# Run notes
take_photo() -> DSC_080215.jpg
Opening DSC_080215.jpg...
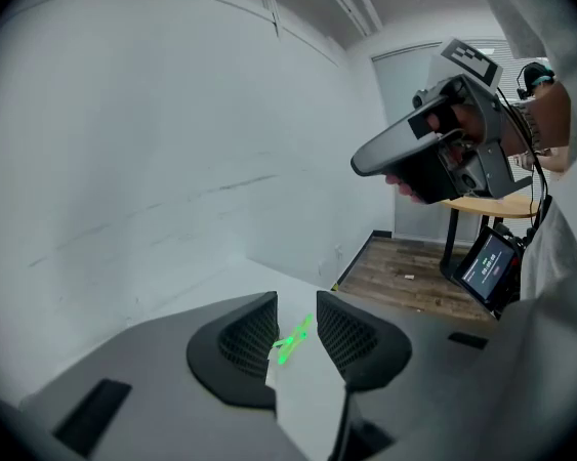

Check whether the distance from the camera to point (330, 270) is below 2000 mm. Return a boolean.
true

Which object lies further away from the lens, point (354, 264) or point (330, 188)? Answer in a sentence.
Point (354, 264) is deeper.

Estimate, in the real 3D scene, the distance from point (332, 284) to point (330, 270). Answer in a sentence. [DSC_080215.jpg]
It's about 160 mm.

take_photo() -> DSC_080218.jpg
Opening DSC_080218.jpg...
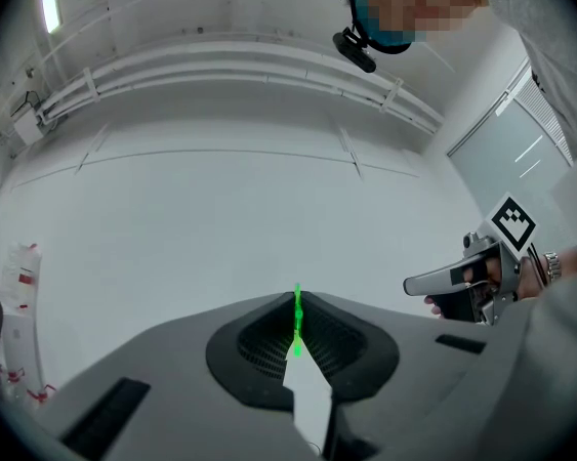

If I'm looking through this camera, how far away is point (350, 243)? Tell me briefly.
814 mm from the camera.

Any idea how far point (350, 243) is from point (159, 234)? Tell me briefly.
About 1004 mm.

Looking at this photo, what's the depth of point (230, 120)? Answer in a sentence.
The depth is 1101 mm.

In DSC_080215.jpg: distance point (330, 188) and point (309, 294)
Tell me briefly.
Close to 846 mm.

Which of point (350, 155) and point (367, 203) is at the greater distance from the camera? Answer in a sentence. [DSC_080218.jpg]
Point (350, 155) is farther.

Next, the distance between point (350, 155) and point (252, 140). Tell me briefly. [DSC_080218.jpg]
Straight line: 777 mm.

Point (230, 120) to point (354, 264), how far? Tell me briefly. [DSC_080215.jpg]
Somewhere around 1620 mm.

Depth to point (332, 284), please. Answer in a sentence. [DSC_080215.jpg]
That's 1264 mm.

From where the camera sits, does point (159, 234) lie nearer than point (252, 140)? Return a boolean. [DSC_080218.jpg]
true

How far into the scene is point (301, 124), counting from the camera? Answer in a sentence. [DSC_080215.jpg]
It's 778 mm away.

